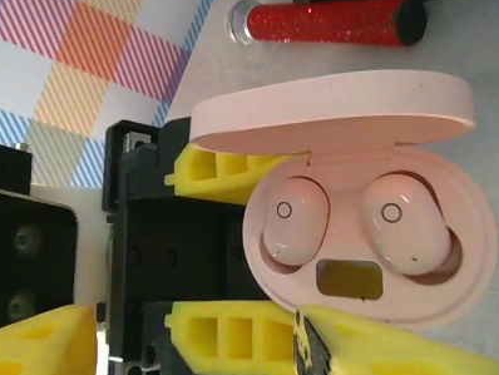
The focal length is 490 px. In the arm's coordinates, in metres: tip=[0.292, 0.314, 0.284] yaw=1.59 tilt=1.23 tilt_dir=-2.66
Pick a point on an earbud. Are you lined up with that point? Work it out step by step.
Earbud: at (299, 206)
Spot straight below the gripper: right of the image
Gap right in the image ≈ 0.008 m, ignoring height (the point only appears left of the landing spot because of the viewpoint)
Gap up in the image ≈ 0.030 m
Image right, in the arm's axes = (cos(yaw), sin(yaw)) = (cos(1.59), sin(1.59)) = (-0.019, 1.000)
Image up, in the arm's axes = (-sin(yaw), cos(yaw)) = (-1.000, -0.019)
Move = gap right × image right + gap up × image up = 0.008 × (-0.019, 1.000) + 0.030 × (-1.000, -0.019) = (-0.030, 0.007) m
Goal = tip + move = (0.292, 0.314) + (-0.030, 0.007) = (0.262, 0.321) m
Distance to move = √((-0.030)² + 0.007²) = 0.031 m
Lined up (within 0.02 m)? 0.031 ≥ 0.02, so no
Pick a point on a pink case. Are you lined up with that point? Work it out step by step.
Pink case: at (351, 127)
Spot straight below the gripper: right of the image
Gap right in the image ≈ 0.035 m, ignoring height (the point only appears left of the landing spot because of the viewpoint)
Gap up in the image ≈ 0.032 m
Image right, in the arm's axes = (cos(yaw), sin(yaw)) = (cos(1.59), sin(1.59)) = (-0.019, 1.000)
Image up, in the arm's axes = (-sin(yaw), cos(yaw)) = (-1.000, -0.019)
Move = gap right × image right + gap up × image up = 0.035 × (-0.019, 1.000) + 0.032 × (-1.000, -0.019) = (-0.033, 0.034) m
Goal = tip + move = (0.292, 0.314) + (-0.033, 0.034) = (0.259, 0.348) m
Distance to move = √((-0.033)² + 0.034²) = 0.047 m
Lined up (within 0.02 m)? 0.047 ≥ 0.02, so no
